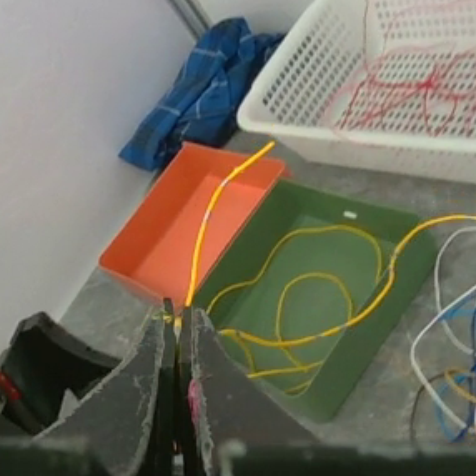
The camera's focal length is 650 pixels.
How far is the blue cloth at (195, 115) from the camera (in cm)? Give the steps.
Real span ≈ 22.7 cm
Endpoints: (158, 169), (252, 34)
Apparent span = √((252 - 158)² + (169 - 34)²) = 165 px
Distance from the camera = focal length · real span / apparent span = 650 · 22.7 / 165 = 89.4 cm
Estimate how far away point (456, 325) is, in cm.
55.7
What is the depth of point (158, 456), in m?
0.074
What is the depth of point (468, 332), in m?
0.547
